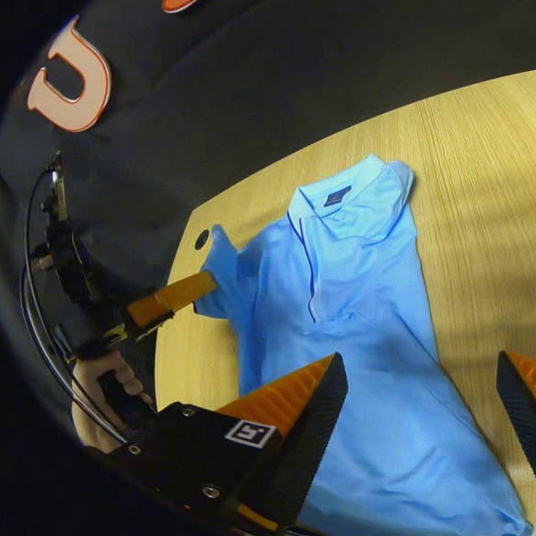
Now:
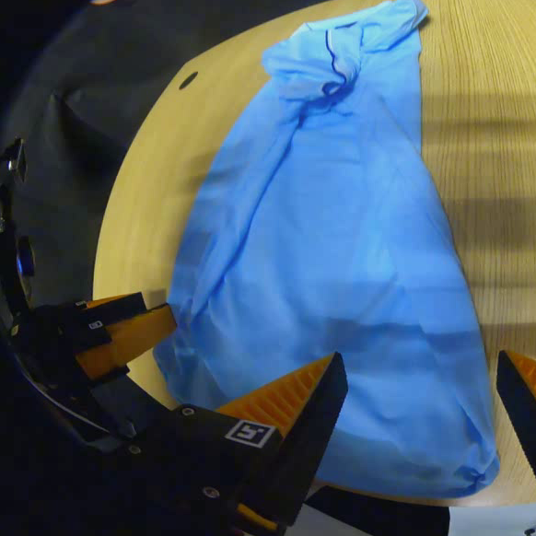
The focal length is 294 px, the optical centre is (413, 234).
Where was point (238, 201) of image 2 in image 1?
hidden
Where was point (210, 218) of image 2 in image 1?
hidden
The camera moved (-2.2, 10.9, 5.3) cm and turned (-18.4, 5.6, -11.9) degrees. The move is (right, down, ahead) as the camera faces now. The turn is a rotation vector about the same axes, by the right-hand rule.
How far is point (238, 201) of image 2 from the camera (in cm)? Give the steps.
In image 1: hidden, so can't triangulate
Estimated depth: about 21.9 cm
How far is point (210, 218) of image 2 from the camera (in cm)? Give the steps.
In image 1: hidden, so can't triangulate
Estimated depth: about 22.9 cm
